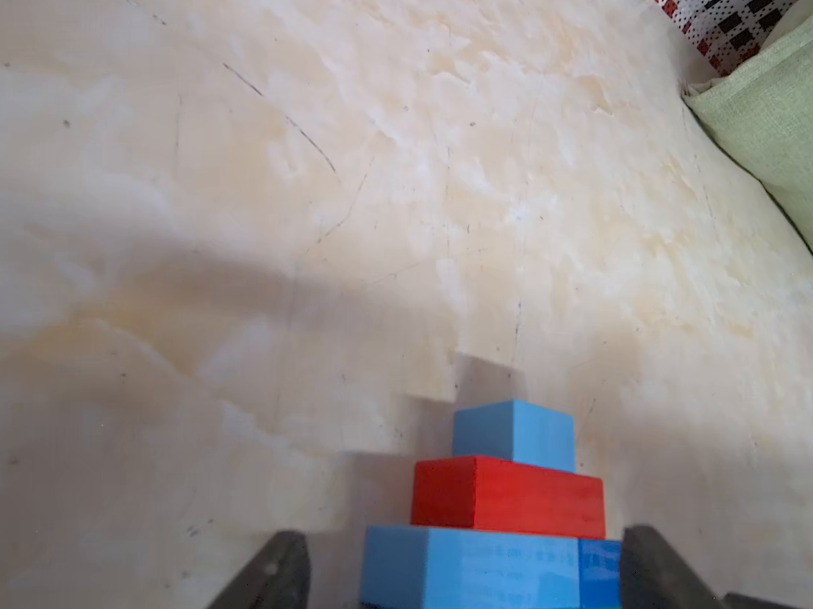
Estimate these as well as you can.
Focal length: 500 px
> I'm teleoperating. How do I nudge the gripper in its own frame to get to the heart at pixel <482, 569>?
0.006 meters right / 0.043 meters down / 0.026 meters forward
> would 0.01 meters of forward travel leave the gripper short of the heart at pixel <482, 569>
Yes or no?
Yes
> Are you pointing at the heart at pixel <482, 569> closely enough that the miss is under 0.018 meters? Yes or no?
No
